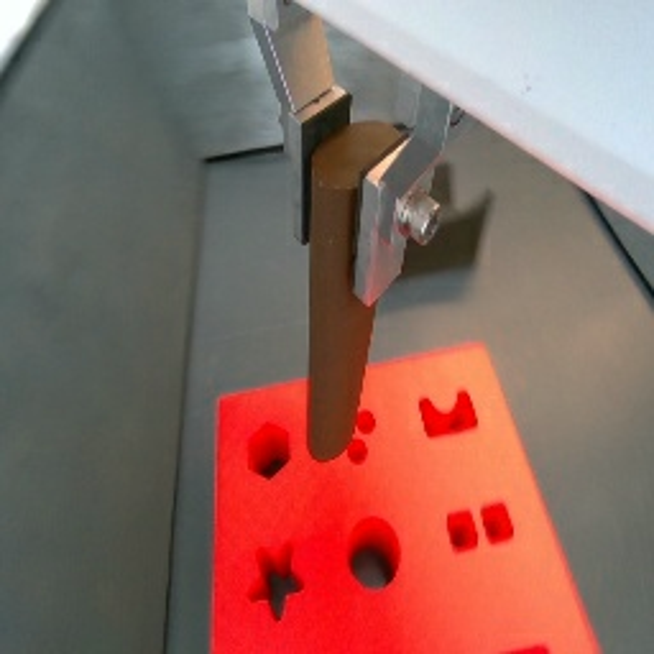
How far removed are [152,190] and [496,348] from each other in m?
0.41

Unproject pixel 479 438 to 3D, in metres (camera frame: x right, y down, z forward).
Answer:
(0.121, 0.062, 0.302)

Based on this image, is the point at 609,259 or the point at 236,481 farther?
the point at 609,259

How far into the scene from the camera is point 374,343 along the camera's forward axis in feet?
1.35

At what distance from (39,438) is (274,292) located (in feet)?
0.81

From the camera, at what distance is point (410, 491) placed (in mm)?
286

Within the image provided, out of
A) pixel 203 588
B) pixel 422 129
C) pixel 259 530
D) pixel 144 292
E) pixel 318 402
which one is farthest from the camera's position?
pixel 144 292

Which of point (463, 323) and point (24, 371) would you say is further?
point (463, 323)

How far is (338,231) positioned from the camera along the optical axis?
4.98 inches

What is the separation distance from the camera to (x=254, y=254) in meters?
0.49

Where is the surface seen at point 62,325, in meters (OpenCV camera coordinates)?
(-0.211, -0.003, 0.326)

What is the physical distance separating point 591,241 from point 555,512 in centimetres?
26.6

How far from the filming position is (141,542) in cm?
30.6

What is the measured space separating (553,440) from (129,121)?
53.2cm

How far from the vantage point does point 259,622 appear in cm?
25.3

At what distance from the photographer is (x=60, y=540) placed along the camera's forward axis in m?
0.27

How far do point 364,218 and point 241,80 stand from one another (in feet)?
1.75

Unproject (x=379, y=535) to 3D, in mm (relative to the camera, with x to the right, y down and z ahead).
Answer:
(44, 113, 292)

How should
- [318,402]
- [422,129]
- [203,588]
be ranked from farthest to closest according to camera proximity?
[203,588] → [318,402] → [422,129]

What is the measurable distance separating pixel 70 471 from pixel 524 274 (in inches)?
17.95

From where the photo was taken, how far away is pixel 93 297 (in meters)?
0.36

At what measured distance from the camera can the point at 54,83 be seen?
0.42m

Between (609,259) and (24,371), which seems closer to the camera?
(24,371)
